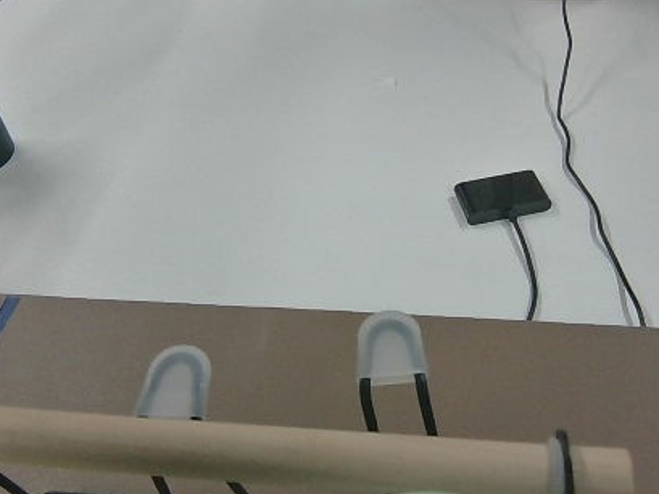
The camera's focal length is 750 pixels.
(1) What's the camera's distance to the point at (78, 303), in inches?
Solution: 18.9 in.
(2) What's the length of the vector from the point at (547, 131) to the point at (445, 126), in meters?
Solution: The distance is about 0.099 m.
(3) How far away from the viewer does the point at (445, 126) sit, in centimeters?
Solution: Approximately 74.2 cm.
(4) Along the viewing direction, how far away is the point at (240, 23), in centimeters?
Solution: 94.5 cm or so.
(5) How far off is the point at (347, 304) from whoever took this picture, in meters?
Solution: The point at (347, 304) sits about 0.588 m away.
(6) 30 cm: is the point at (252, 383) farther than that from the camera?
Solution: Yes
